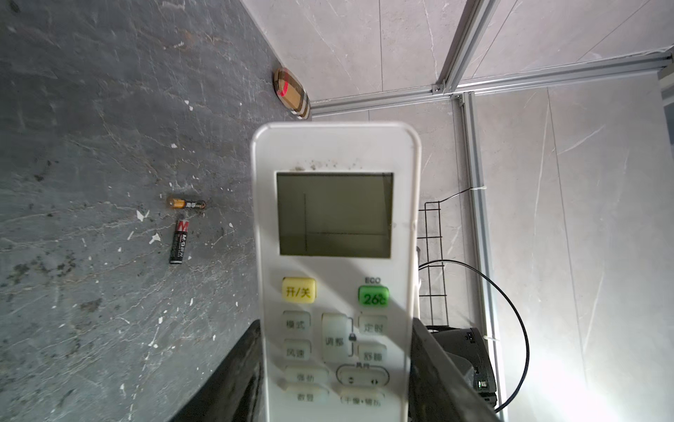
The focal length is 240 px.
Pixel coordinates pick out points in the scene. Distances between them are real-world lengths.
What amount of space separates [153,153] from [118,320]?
0.449 ft

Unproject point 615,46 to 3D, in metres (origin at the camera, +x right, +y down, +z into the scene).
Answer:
(0.685, -0.350, 0.575)

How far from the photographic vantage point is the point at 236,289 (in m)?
0.336

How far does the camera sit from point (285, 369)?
84 mm

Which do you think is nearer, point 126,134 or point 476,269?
point 126,134

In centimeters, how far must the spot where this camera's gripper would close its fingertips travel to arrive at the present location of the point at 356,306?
2.5

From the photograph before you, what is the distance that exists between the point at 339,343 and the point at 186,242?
243mm

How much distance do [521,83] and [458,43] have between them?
28.2 cm

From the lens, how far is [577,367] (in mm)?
598

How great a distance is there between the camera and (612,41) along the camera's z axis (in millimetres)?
561

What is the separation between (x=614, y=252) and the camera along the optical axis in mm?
604

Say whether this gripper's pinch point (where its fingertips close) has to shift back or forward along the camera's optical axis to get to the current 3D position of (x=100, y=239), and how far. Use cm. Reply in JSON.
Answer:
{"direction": "forward", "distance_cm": 8.6}

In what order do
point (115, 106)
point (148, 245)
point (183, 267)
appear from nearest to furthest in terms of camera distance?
1. point (115, 106)
2. point (148, 245)
3. point (183, 267)

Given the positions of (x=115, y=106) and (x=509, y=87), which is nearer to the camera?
(x=115, y=106)

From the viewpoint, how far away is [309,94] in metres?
0.731

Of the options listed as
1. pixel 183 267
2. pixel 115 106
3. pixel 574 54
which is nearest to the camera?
pixel 115 106

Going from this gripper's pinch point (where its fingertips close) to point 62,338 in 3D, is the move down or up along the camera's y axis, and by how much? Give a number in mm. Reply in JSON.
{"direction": "down", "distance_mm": 35}

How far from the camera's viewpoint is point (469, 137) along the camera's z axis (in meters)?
0.680

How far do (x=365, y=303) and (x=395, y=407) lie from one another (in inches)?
1.45

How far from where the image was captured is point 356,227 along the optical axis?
75 mm

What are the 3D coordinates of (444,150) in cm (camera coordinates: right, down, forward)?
(32.7, -14.1, 71.7)

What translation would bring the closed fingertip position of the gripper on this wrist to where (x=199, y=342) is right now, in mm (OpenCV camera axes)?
(-156, 100, 175)

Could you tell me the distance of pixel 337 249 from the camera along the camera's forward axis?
0.077 metres

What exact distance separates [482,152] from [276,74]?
59.8 cm

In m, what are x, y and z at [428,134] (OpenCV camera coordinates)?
(0.285, -0.190, 0.730)

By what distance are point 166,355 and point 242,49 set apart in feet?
1.308

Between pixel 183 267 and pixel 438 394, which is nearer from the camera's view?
pixel 438 394
